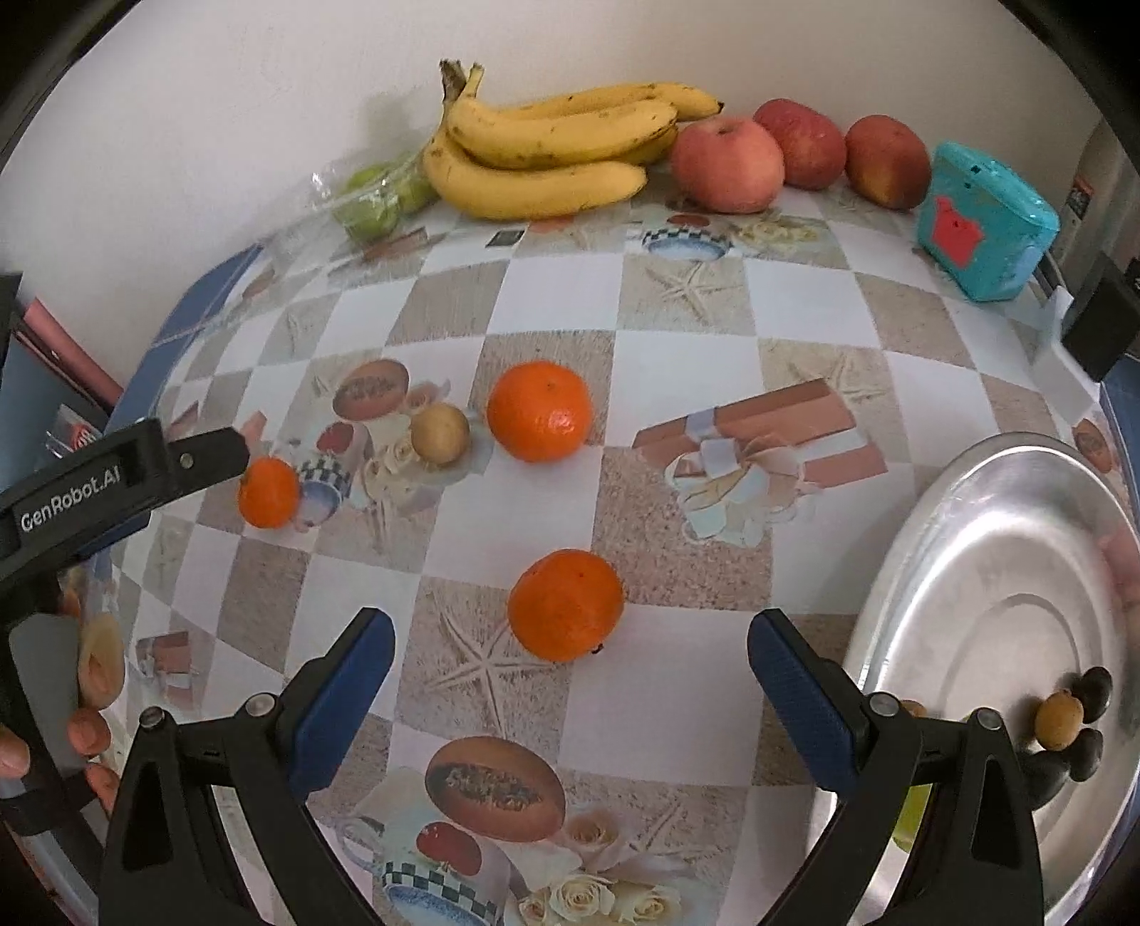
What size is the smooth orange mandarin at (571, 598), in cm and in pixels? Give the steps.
True size ≈ 3.6 cm
Edges: (524, 647), (607, 563)
Size in pixels = sqrt((607 - 524)^2 + (647 - 563)^2) = 118 px
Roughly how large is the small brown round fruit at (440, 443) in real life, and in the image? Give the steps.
True size ≈ 2.6 cm
Edges: (440, 403), (440, 465)
Size in pixels = 465 - 403 = 62 px
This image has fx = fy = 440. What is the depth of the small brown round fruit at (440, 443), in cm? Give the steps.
Depth = focal length * true size / size in pixels = 440 * 2.6 / 62 = 18.5 cm
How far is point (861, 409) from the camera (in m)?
0.155
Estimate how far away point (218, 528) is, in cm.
20.6
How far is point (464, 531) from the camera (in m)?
0.171
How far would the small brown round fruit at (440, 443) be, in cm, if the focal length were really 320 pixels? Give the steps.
Depth = focal length * true size / size in pixels = 320 * 2.6 / 62 = 13.4 cm
